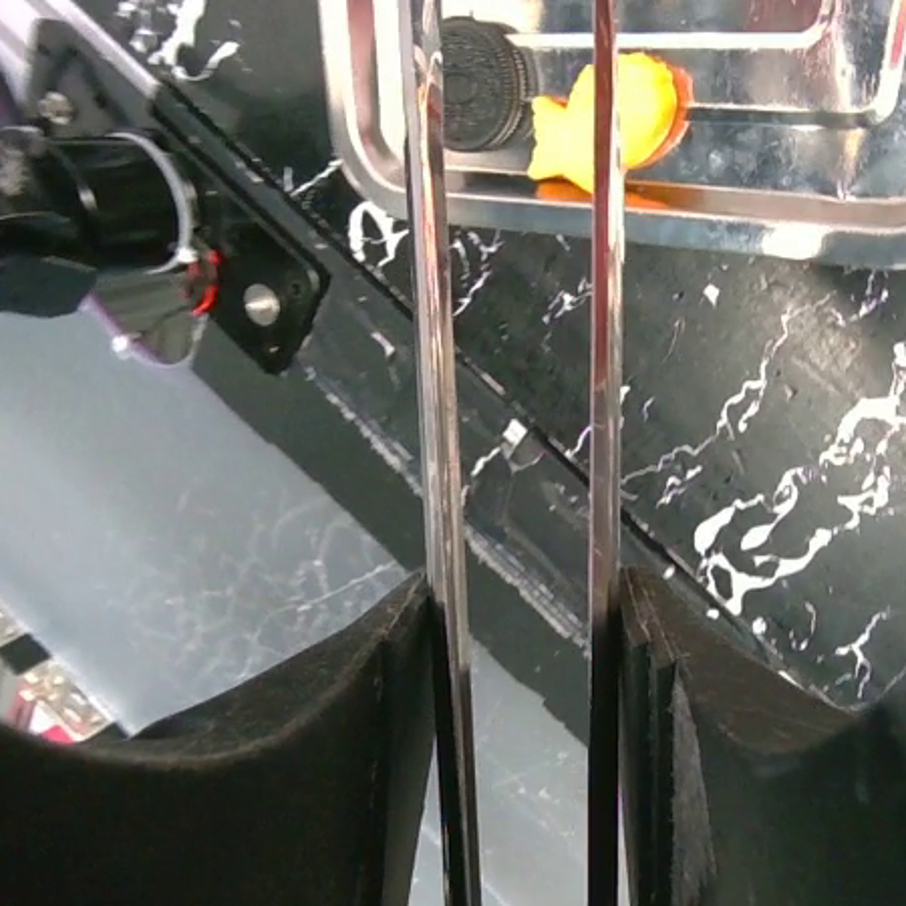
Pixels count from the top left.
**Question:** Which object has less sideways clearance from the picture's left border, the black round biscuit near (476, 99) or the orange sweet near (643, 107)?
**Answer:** The black round biscuit.

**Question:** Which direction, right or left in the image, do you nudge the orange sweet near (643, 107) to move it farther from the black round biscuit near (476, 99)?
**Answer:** Right.

